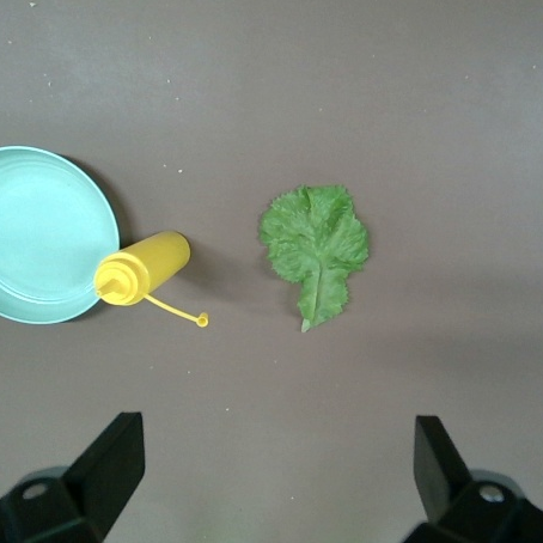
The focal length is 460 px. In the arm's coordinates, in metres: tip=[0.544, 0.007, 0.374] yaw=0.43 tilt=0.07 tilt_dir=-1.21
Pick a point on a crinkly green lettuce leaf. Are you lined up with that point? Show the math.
Crinkly green lettuce leaf: pixel (315, 238)
Going straight down, the gripper lands at: (302, 252)
Gap right in the picture ≈ 0.014 m
Gap up in the picture ≈ 0.016 m
Picture right, in the arm's axes = (cos(yaw), sin(yaw)) = (cos(0.43), sin(0.43)) = (0.909, 0.417)
Picture up, in the arm's axes = (-sin(yaw), cos(yaw)) = (-0.417, 0.909)
Move = gap right · picture right + gap up · picture up = 0.014 · (0.909, 0.417) + 0.016 · (-0.417, 0.909) = (0.006, 0.020) m
Target = tip + move = (0.544, 0.007) + (0.006, 0.020) = (0.550, 0.027) m
Distance to move = √(0.006² + 0.020²) = 0.021 m
Lined up (within 0.02 m)? 0.021 ≥ 0.02, so no
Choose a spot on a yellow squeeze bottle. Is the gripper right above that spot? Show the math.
Yellow squeeze bottle: pixel (132, 273)
Going straight down, the gripper lands at: (302, 252)
Gap right in the picture ≈ -0.140 m
Gap up in the picture ≈ 0.006 m (as if seen from straight overhead; perspective puts the point's pixel below the landing spot)
Picture right, in the arm's axes = (cos(yaw), sin(yaw)) = (cos(0.43), sin(0.43)) = (0.909, 0.417)
Picture up, in the arm's axes = (-sin(yaw), cos(yaw)) = (-0.417, 0.909)
Move = gap right · picture right + gap up · picture up = -0.140 · (0.909, 0.417) + 0.006 · (-0.417, 0.909) = (-0.130, -0.053) m
Target = tip + move = (0.544, 0.007) + (-0.130, -0.053) = (0.414, -0.046) m
Distance to move = √((-0.130)² + (-0.053)²) = 0.140 m
Lined up (within 0.02 m)? 0.140 ≥ 0.02, so no
